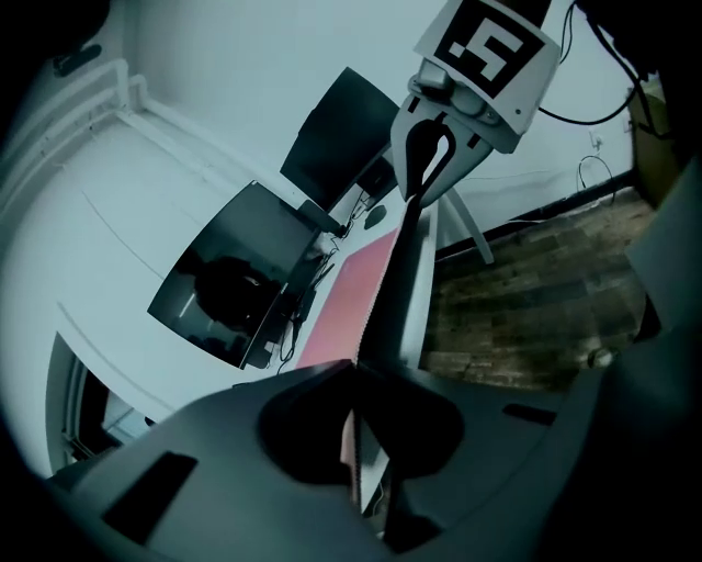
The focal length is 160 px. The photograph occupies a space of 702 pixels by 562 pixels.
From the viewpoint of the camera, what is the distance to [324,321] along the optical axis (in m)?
0.408

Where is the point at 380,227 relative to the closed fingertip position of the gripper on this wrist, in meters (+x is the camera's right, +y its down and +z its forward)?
(0.074, -0.210, 0.360)

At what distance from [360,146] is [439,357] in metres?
1.078

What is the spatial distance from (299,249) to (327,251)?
136 millimetres

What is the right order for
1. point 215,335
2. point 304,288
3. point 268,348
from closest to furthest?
point 215,335 → point 268,348 → point 304,288

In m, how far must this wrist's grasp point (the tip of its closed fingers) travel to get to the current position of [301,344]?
0.400

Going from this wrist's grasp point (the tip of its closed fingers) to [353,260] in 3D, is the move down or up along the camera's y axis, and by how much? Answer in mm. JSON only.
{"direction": "up", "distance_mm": 112}

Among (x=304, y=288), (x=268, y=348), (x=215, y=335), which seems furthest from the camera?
(x=304, y=288)

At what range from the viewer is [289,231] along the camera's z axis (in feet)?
1.983

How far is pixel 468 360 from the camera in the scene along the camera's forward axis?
2.229 feet

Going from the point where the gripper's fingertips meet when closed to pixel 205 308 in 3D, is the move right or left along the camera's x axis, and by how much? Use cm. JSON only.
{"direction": "left", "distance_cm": 45.2}

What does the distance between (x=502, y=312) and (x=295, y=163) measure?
1.214m

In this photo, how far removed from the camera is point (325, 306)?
457 mm

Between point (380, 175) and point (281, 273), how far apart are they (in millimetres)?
580

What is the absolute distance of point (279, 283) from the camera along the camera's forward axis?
547 mm

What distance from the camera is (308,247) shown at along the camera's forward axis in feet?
2.096

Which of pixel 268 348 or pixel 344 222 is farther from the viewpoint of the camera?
pixel 344 222

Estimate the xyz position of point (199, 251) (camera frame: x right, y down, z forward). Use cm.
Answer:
(-48.9, -9.3, 41.3)

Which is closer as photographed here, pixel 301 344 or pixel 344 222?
pixel 301 344

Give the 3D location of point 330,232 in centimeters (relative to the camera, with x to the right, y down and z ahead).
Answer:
(-11.1, -25.2, 83.1)

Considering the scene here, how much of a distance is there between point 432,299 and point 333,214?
2.795ft

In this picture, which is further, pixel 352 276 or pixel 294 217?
pixel 294 217

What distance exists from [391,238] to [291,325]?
19.03 inches

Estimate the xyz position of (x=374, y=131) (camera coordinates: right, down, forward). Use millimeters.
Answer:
(78, -526, 460)

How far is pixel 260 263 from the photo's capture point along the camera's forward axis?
524 mm

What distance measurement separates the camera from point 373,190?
0.704 metres

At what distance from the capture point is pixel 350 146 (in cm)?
52.0
